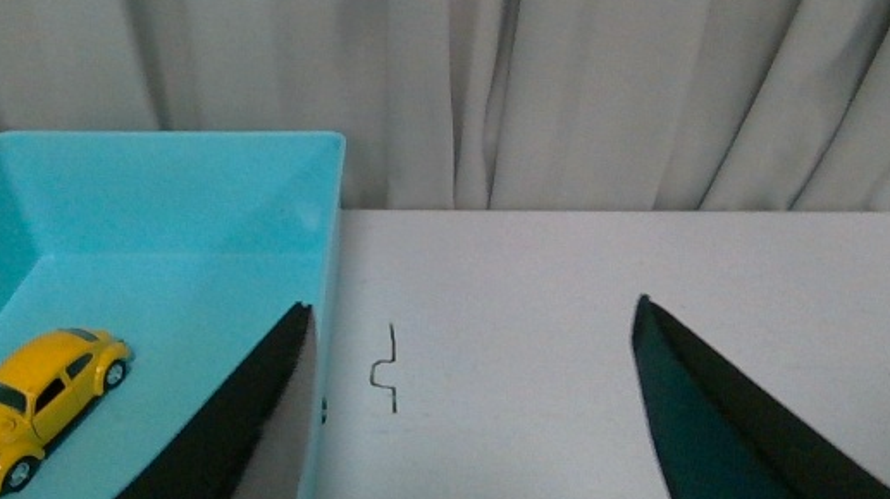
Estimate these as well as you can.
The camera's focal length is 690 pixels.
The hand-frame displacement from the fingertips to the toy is 0.195 metres left, 0.210 metres down and 0.174 metres forward.
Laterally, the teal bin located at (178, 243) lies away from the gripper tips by 0.172 metres left.
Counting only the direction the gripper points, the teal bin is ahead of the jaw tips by 0.330 metres.
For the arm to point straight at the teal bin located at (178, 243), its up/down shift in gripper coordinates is 0.234 metres down.
